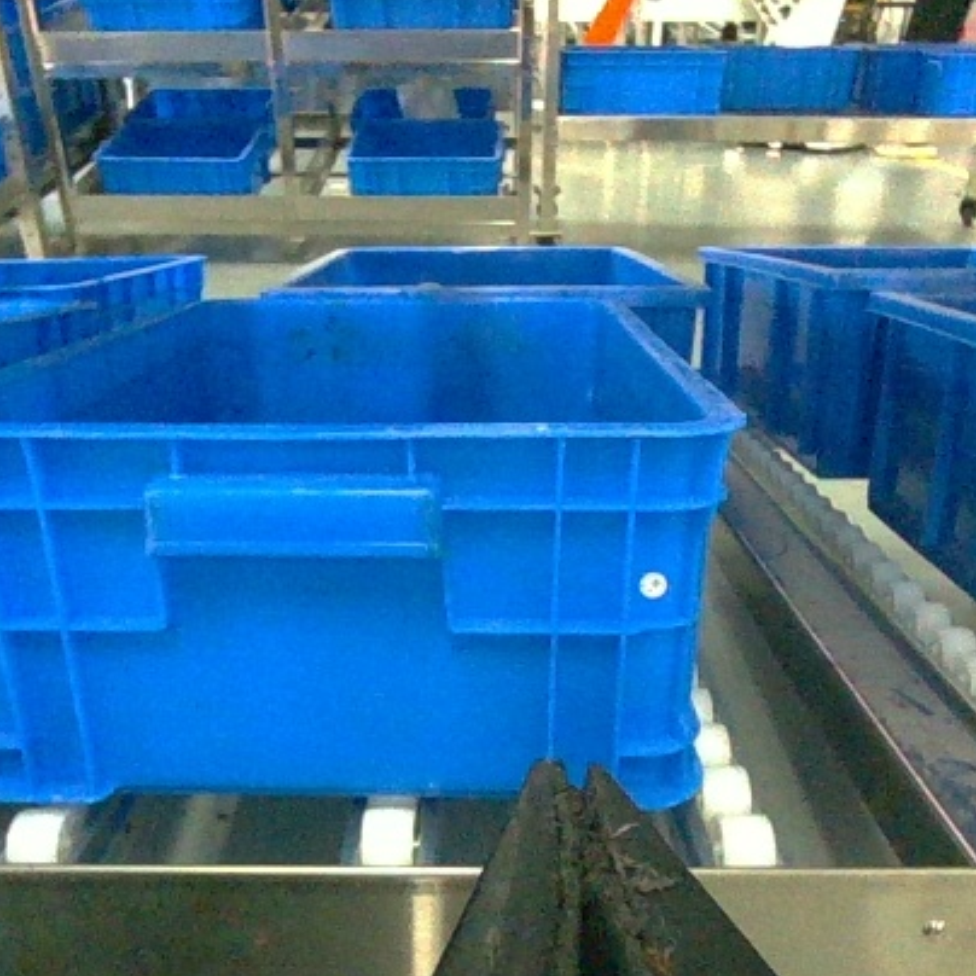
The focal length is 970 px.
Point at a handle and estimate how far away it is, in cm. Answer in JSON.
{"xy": [250, 515], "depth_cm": 33.9}
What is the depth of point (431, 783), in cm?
40.4
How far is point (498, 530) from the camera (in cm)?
35.2
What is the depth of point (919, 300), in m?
0.69
